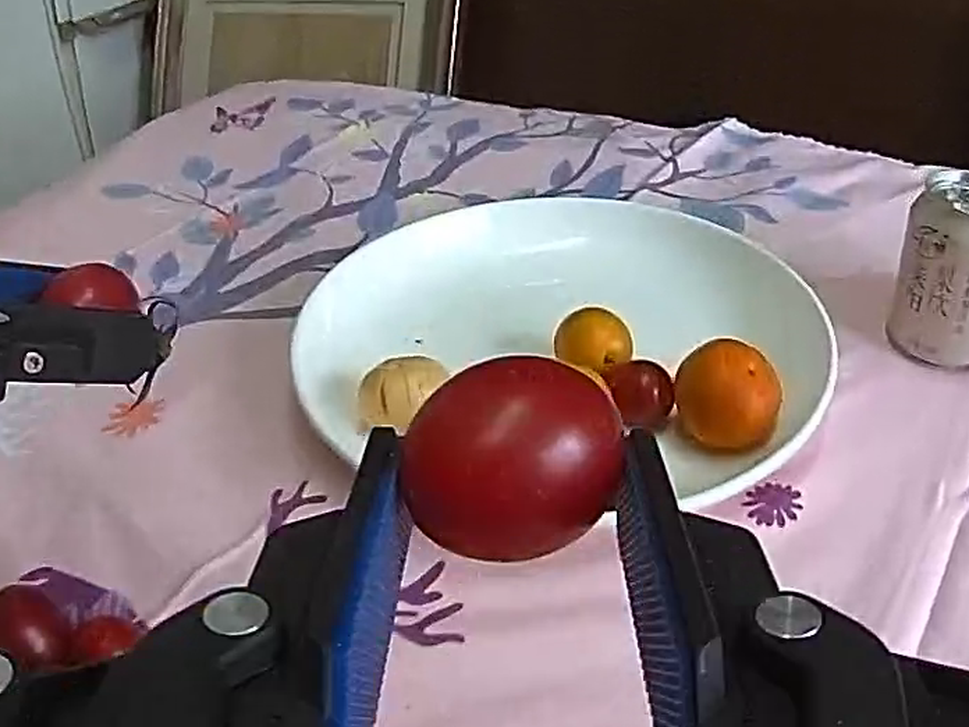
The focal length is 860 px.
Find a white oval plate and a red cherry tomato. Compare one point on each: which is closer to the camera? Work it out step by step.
White oval plate: at (467, 284), depth ≈ 48.1 cm
Red cherry tomato: at (513, 460), depth ≈ 10.9 cm
Comparison: 10.9 < 48.1
Answer: red cherry tomato
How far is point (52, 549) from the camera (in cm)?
31.4
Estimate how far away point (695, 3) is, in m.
1.179
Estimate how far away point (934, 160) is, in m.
1.099
